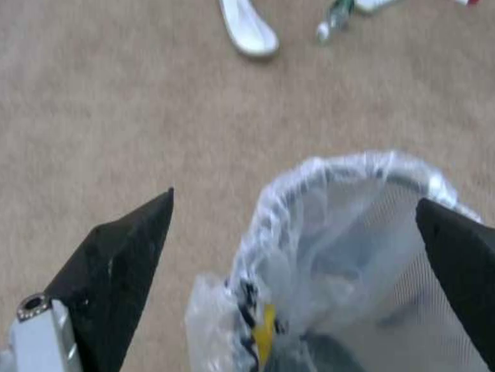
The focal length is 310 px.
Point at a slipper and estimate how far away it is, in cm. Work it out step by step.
Pixel: (253, 39)
Endpoints: (228, 31), (256, 11)
Size in the image = sqrt((256 - 228)^2 + (31 - 11)^2) = 34 px
Physical size ≈ 8.5 cm
Depth = focal length * physical size / size in the image = 310 * 8.5 / 34 = 77.5 cm
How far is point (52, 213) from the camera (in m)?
0.485
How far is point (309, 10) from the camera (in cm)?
86.3
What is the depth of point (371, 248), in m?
0.313
